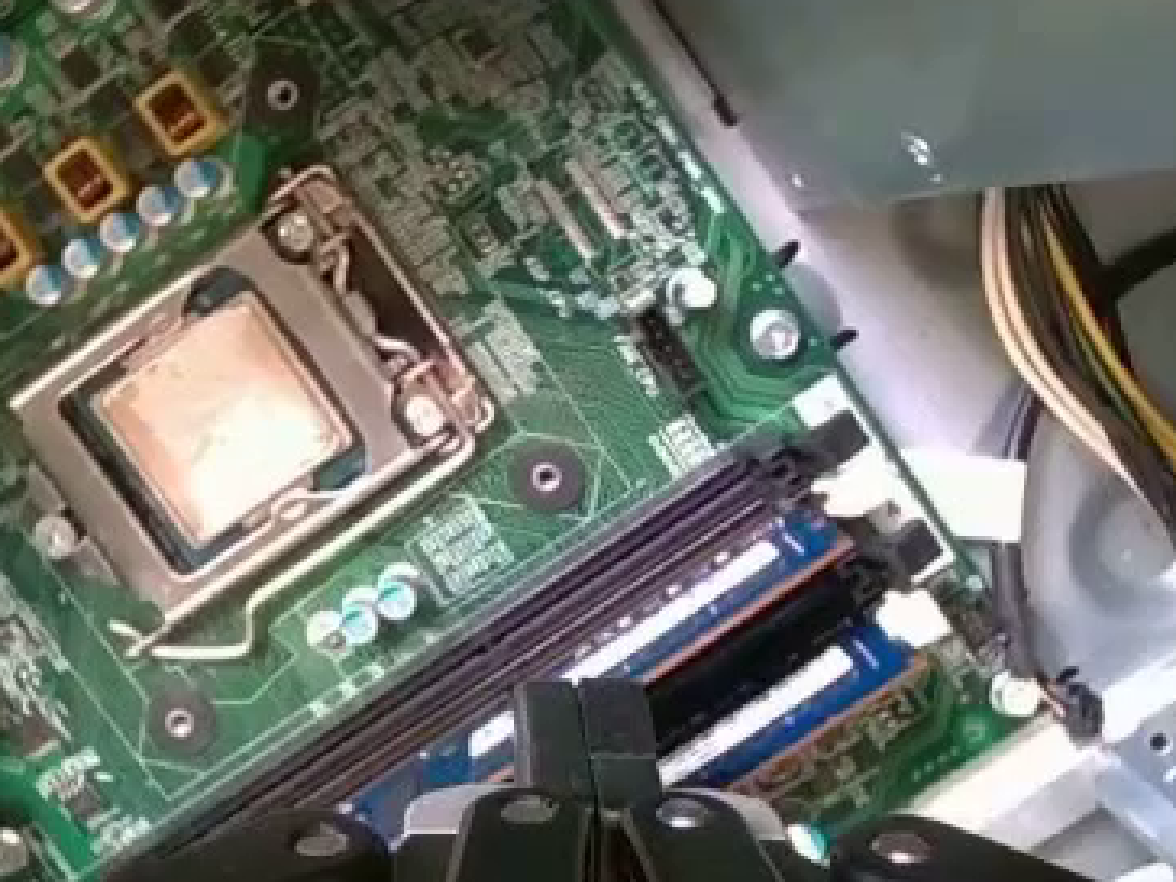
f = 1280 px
### Which way should the processor socket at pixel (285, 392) slide to get closer to the centre of the photo, left or right?
right

### Pushing it toward the image centre, which direction does the green motherboard at pixel (163, 253) go: left or right?
right

